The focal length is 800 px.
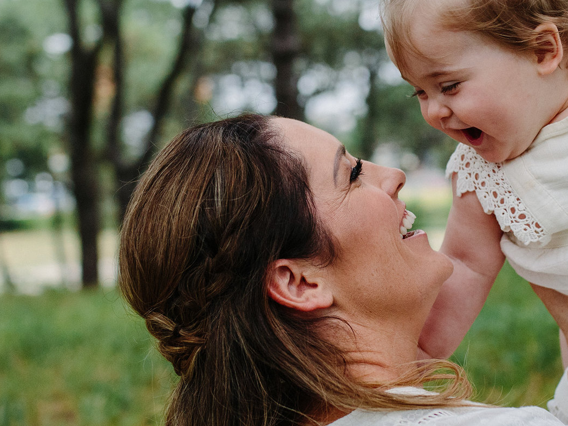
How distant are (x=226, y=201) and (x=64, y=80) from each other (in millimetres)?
24962

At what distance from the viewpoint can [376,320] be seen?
147 cm

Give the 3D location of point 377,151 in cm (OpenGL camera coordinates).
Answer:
(323, 211, -2739)

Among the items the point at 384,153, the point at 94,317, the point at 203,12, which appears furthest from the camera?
the point at 384,153

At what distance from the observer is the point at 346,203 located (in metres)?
1.43

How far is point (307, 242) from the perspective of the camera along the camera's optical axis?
140 centimetres

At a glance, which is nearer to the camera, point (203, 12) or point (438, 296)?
point (438, 296)

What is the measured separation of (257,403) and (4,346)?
4.89 meters

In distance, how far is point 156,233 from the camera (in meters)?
1.42

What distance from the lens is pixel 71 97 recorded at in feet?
48.5

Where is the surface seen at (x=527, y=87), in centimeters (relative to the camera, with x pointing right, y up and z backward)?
(51, 26, -164)

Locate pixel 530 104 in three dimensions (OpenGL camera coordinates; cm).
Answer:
(52, 23, -165)

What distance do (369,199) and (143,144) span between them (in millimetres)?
22441

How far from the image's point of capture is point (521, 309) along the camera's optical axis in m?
5.36

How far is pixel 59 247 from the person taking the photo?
33.4 m

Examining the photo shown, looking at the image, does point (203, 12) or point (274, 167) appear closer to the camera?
point (274, 167)

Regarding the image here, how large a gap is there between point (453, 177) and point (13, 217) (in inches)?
1569

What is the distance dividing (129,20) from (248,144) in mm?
24877

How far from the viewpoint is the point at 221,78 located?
2543cm

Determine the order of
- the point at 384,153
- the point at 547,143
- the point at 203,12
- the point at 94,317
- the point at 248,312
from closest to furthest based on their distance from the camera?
the point at 248,312 < the point at 547,143 < the point at 94,317 < the point at 203,12 < the point at 384,153

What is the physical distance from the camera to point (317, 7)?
2311cm

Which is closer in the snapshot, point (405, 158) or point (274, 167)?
point (274, 167)

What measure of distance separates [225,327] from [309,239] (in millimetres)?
205
